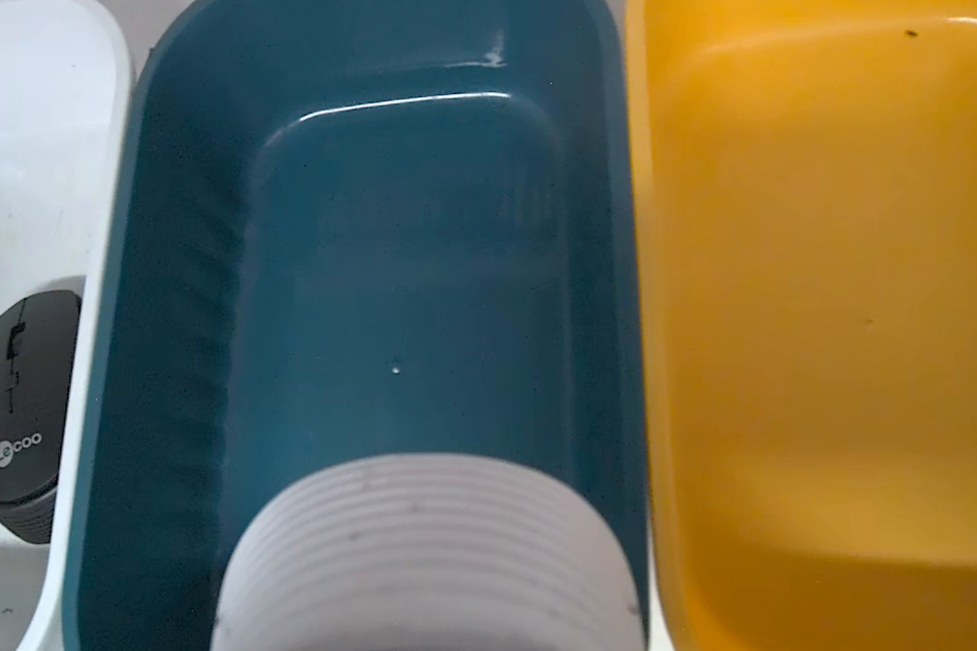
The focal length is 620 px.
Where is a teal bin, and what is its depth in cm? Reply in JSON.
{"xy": [371, 287], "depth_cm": 24.9}
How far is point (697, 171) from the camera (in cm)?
23.7
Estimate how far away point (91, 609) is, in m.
0.182
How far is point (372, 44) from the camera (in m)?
0.242
